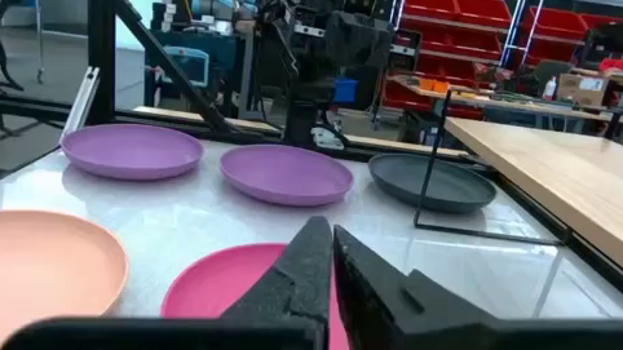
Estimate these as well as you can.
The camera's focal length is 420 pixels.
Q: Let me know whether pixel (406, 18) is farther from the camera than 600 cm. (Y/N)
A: N
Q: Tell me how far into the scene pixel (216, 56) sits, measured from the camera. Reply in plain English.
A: The distance from the camera to pixel (216, 56) is 259.4 cm.
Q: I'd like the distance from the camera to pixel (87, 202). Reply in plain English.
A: The distance between the lens and pixel (87, 202) is 46.2 cm.
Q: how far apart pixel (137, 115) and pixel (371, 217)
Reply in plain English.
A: A straight line from pixel (137, 115) to pixel (371, 217) would be 48.6 cm long.
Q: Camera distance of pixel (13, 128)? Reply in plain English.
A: The image puts pixel (13, 128) at a depth of 282.3 cm.
